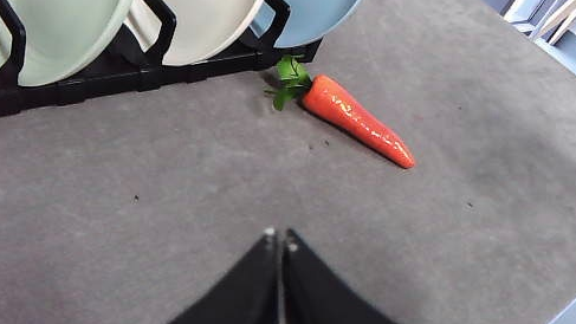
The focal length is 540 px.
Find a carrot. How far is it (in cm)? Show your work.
Position in the image: (323, 96)
Edges: (280, 80), (409, 152)
Size in the image = sqrt((409 - 280)^2 + (152 - 80)^2) = 148 px
Physical size ≈ 15.9 cm
Depth = focal length * physical size / size in the image = 540 * 15.9 / 148 = 58.0 cm
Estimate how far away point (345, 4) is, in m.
0.598
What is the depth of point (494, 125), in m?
0.720
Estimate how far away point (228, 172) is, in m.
0.481
